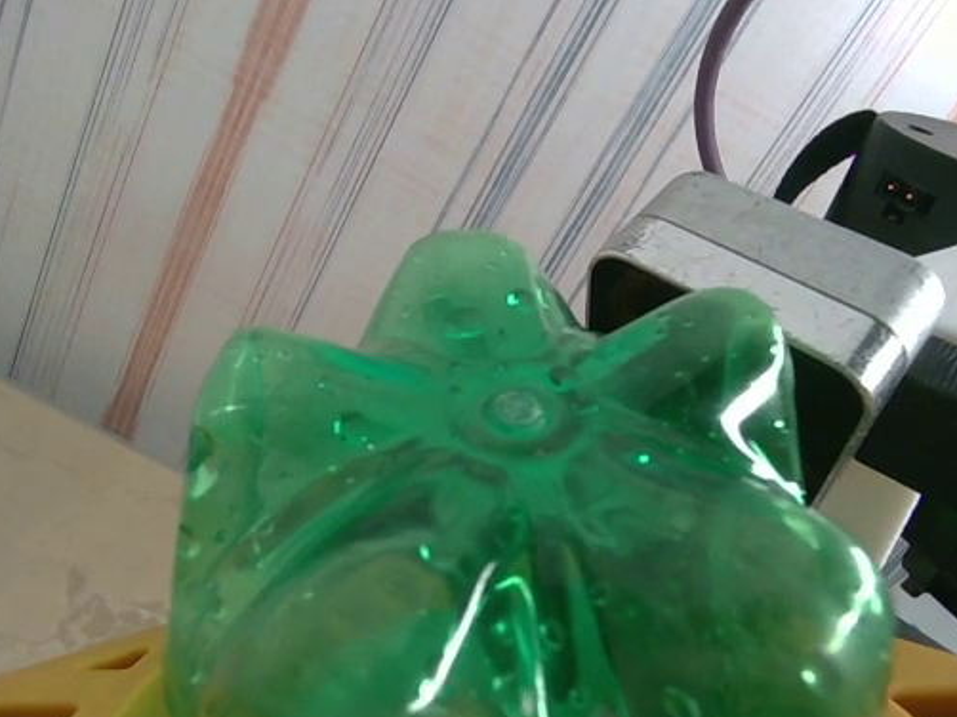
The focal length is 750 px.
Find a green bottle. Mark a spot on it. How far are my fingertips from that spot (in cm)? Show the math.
Where the fingertips would meet: at (475, 645), depth ≈ 9.4 cm
Green bottle: at (511, 584), depth ≈ 5.5 cm
Ahead = object depth − fingertip depth = 5.5 − 9.4 = -3.9 cm
Right of the fingertips ≈ 0.2 cm
Down from the fingertips ≈ -1.9 cm
Distance = √(ahead² + right² + down²) = √((-3.9)² + 0.2² + (-1.9)²) = 4.3 cm
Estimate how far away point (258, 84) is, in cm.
62.6
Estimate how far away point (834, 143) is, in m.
0.184
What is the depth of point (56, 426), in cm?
66.4
